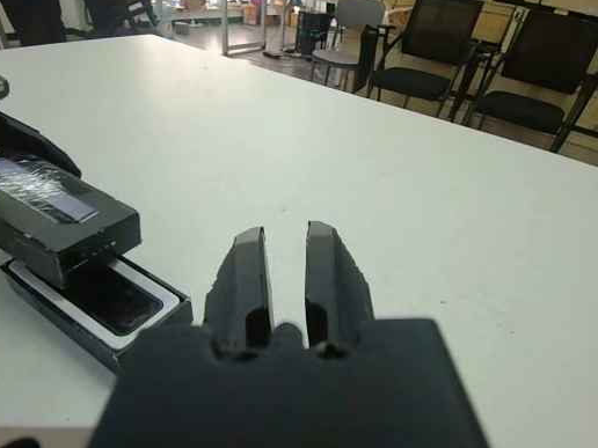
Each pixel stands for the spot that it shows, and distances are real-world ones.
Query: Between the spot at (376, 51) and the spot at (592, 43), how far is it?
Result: roughly 108 centimetres
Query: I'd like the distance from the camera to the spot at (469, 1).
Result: roughly 196 centimetres
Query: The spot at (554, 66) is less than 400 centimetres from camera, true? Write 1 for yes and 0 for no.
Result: 1
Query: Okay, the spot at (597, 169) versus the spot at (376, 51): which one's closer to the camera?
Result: the spot at (597, 169)
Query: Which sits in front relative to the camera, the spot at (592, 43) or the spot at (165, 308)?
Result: the spot at (165, 308)
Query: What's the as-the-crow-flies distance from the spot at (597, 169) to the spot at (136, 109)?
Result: roughly 63 centimetres
